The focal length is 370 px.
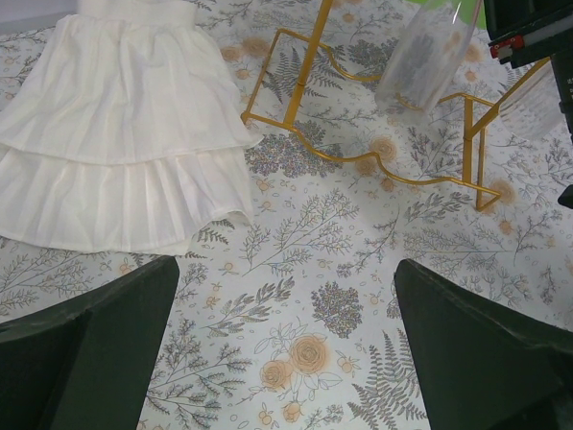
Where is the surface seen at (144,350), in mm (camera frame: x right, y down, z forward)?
(-45, 43, 119)

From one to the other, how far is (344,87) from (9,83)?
17.00 inches

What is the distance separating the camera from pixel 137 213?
15.43 inches

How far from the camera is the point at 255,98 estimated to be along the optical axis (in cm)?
50.9

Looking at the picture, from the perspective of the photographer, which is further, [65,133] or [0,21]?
[0,21]

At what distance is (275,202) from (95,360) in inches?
14.54

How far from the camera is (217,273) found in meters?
0.41

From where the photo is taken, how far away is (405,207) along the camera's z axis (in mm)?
483

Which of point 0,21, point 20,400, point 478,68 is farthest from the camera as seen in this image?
point 478,68

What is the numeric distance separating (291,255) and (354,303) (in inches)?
3.54

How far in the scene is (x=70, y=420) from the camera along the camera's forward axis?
3.14 inches

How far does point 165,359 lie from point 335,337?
176 millimetres

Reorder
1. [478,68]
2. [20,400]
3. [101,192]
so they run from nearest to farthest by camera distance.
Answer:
[20,400]
[101,192]
[478,68]

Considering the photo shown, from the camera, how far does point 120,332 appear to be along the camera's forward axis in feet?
0.34

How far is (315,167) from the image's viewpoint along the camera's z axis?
0.48 meters

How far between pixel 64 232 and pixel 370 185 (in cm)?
35.5

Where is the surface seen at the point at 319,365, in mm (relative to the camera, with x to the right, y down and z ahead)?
(34, 157, 388)

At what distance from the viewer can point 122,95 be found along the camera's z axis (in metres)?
0.42

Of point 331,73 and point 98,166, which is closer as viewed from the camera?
point 98,166

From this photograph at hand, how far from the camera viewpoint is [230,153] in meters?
0.44

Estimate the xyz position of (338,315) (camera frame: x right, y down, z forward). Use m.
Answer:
(0.058, 0.111, 0.412)

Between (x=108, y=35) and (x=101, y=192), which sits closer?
(x=101, y=192)

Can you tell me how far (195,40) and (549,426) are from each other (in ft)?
1.66
